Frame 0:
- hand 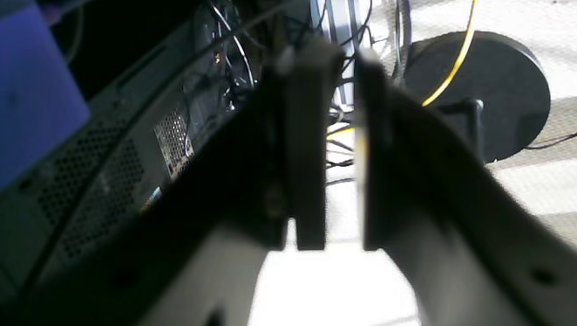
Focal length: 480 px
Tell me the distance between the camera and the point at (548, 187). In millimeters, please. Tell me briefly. The point at (548, 187) sits 759 mm from the camera.
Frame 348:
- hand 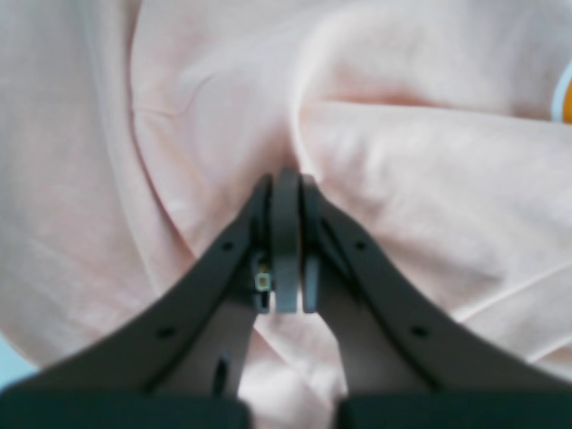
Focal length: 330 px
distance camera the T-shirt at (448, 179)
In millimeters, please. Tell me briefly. The depth of the T-shirt at (448, 179) is 151 mm.
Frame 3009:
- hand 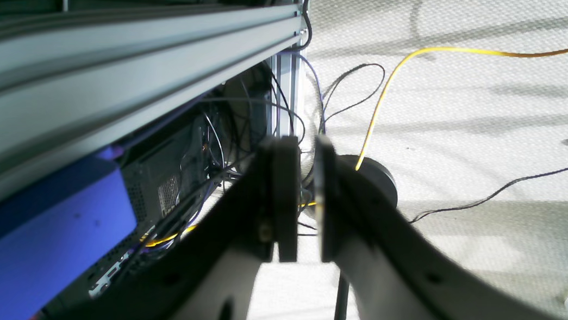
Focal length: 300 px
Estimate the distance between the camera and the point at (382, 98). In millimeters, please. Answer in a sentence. The distance between the lens and the point at (382, 98) is 591 mm.
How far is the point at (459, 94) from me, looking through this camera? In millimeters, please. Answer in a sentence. The camera sees the point at (459, 94) at a depth of 552 mm.
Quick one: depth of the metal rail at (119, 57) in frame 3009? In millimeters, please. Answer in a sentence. The estimated depth of the metal rail at (119, 57) in frame 3009 from the camera is 165 mm.
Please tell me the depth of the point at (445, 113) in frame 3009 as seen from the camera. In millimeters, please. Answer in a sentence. The estimated depth of the point at (445, 113) in frame 3009 from the camera is 575 mm.
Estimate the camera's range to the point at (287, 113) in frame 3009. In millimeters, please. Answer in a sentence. Measured from the camera, the point at (287, 113) in frame 3009 is 625 mm away.
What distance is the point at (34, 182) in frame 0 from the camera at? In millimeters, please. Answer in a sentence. In camera coordinates, the point at (34, 182) in frame 0 has a depth of 411 mm.
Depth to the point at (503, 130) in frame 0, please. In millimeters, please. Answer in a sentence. The range from the camera to the point at (503, 130) in frame 0 is 698 mm.
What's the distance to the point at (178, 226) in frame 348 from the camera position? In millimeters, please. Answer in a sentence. Relative to the camera, the point at (178, 226) in frame 348 sits at a depth of 150 mm.
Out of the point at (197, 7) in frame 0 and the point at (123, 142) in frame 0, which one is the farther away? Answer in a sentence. Out of the point at (197, 7) in frame 0 and the point at (123, 142) in frame 0, the one further from the camera is the point at (197, 7) in frame 0.
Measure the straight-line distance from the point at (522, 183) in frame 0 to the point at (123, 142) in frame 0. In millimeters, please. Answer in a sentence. Going straight from the point at (522, 183) in frame 0 to the point at (123, 142) in frame 0 covers 618 mm.
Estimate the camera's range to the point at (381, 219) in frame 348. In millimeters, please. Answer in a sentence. The depth at the point at (381, 219) in frame 348 is 151 mm.
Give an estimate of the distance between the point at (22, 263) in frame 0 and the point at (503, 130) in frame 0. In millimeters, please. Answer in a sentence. The distance separating the point at (22, 263) in frame 0 and the point at (503, 130) in frame 0 is roughly 622 mm.
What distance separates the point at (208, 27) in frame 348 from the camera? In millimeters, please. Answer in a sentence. Relative to the camera, the point at (208, 27) in frame 348 sits at a depth of 153 mm.
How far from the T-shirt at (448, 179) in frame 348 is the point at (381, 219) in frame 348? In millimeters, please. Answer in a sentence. The point at (381, 219) in frame 348 and the T-shirt at (448, 179) in frame 348 sit about 38 mm from each other.
